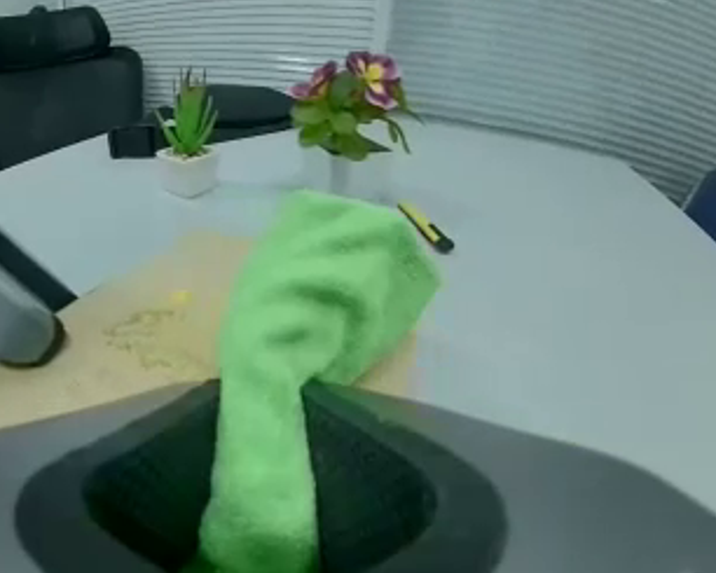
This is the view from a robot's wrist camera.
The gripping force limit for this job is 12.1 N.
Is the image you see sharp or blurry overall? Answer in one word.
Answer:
Blurry
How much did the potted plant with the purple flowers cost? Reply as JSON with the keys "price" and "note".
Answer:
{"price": null, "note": "The photo can't show what the plant cost."}
camera to the surface at (408, 40) distance pls
Measure in centimetres. Leave out the unit.
Answer:
67.9
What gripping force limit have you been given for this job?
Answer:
12.1 N
If I'm looking through this camera, how far away is the cloth located at (303, 321)? Measure in centimetres. Leave out the unit.
Answer:
11.1
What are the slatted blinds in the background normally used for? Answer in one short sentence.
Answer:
They are used to block or control light and give privacy.
Give me the depth of the spot located at (115, 321). Measure in centimetres. Leave out the unit.
Answer:
13.7
